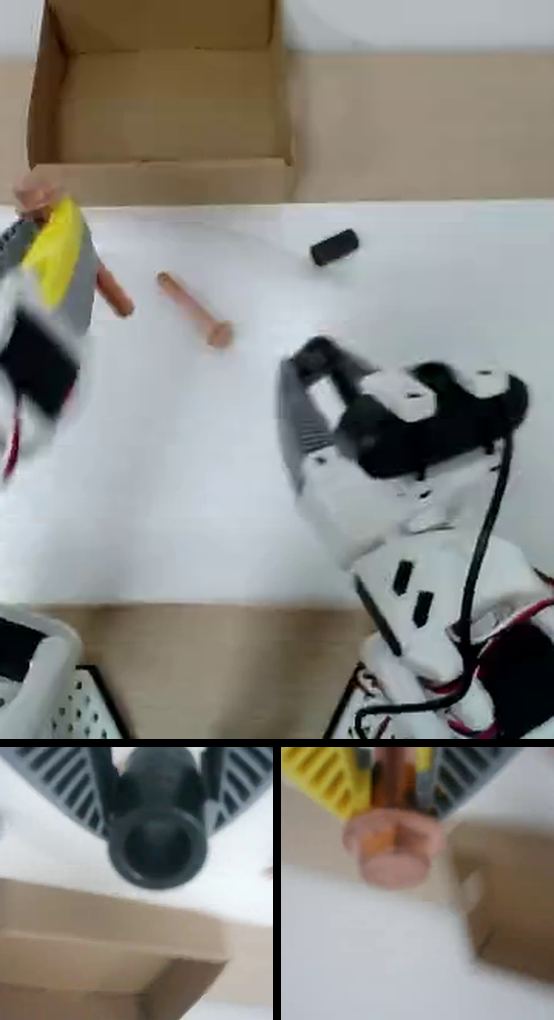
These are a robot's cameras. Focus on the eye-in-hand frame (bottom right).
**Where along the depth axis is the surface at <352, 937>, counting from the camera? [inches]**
Close to 18.7 in.

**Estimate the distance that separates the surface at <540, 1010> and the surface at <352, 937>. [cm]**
roughly 34.6 cm

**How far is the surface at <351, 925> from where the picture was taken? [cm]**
46.6 cm.

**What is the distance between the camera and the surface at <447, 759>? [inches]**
About 2.8 in.

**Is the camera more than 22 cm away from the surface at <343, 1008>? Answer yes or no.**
yes

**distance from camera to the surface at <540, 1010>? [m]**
Roughly 0.443 m.

